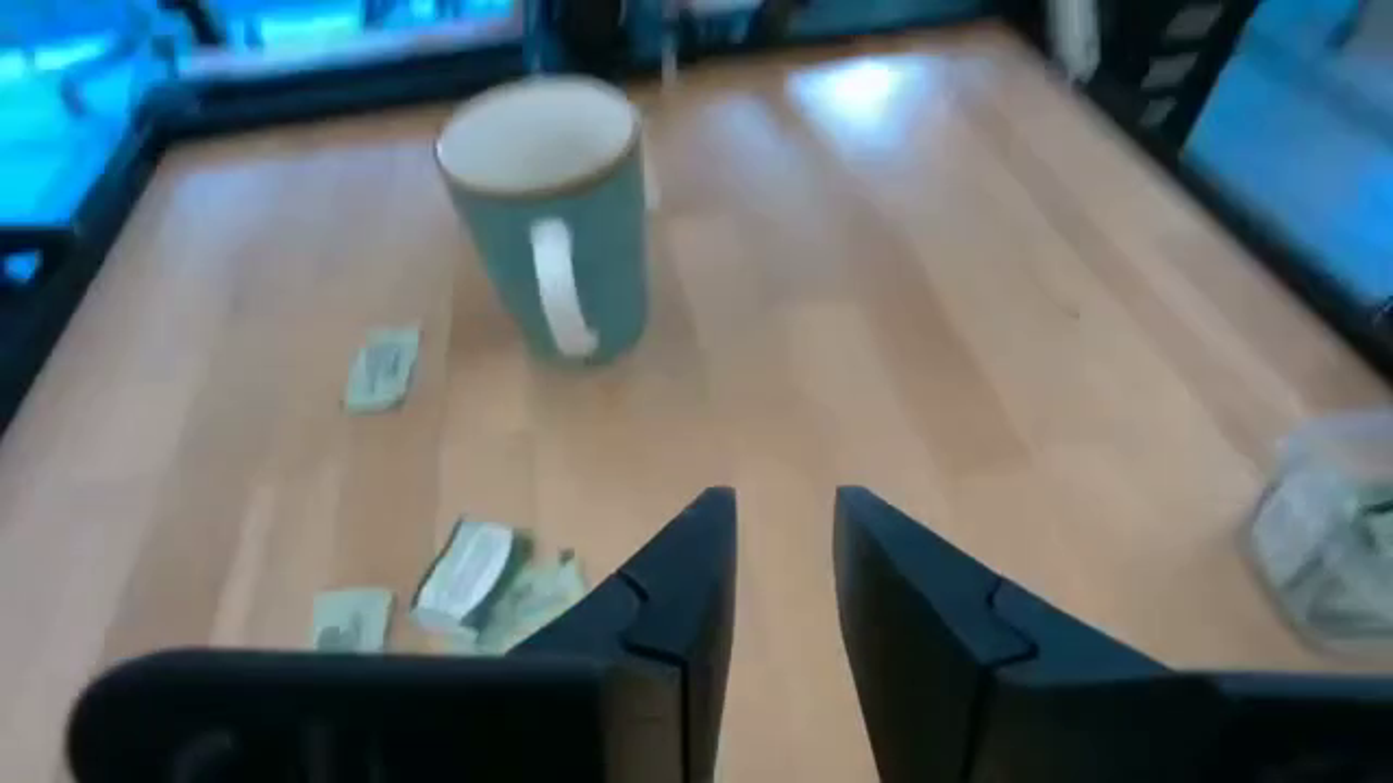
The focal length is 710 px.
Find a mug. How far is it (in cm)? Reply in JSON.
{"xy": [538, 159], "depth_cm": 30.9}
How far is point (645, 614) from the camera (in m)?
0.07
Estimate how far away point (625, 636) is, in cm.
6.2
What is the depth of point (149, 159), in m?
0.56
